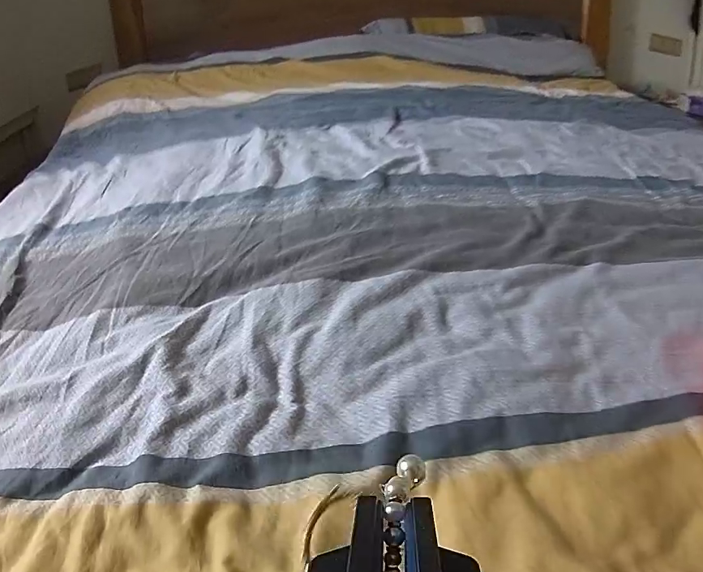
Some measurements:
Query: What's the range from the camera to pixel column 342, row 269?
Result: roughly 0.458 meters
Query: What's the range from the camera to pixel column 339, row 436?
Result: roughly 0.297 meters
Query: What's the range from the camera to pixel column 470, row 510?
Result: roughly 0.243 meters
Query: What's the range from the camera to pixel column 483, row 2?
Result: roughly 1.589 meters
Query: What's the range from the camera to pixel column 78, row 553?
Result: roughly 0.229 meters
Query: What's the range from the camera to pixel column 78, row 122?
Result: roughly 1.225 meters
